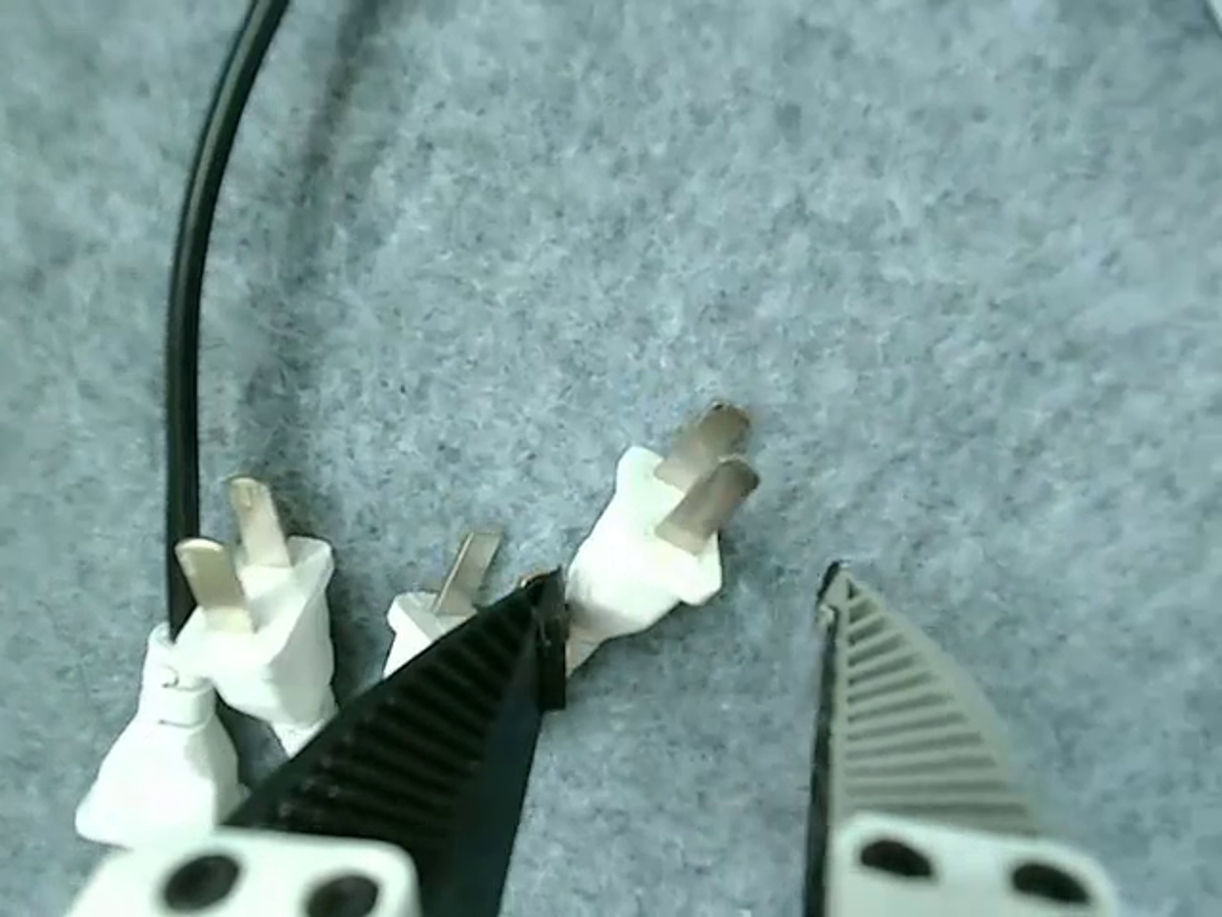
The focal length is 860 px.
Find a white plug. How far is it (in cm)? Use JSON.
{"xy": [642, 556], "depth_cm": 11.7}
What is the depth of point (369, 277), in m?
0.11
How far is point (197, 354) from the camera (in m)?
0.11
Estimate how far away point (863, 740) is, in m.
0.09
